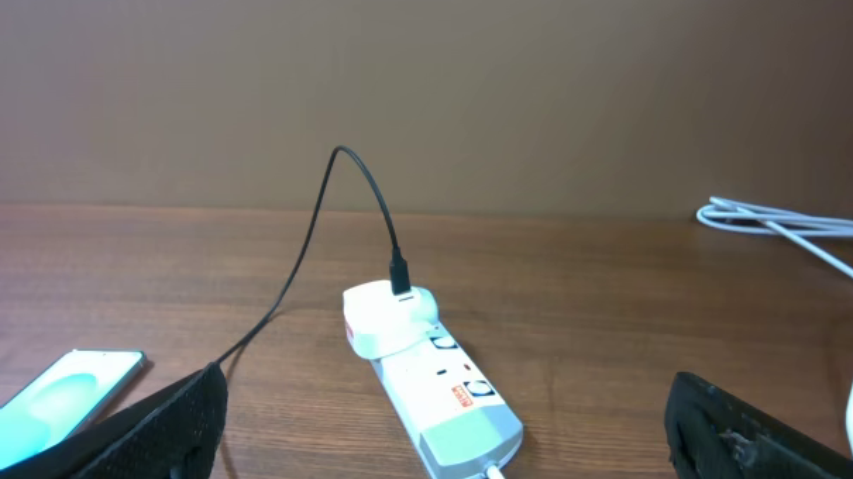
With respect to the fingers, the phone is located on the left.
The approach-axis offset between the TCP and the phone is 16.2 cm.
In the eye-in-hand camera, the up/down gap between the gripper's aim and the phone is 17.8 cm down.
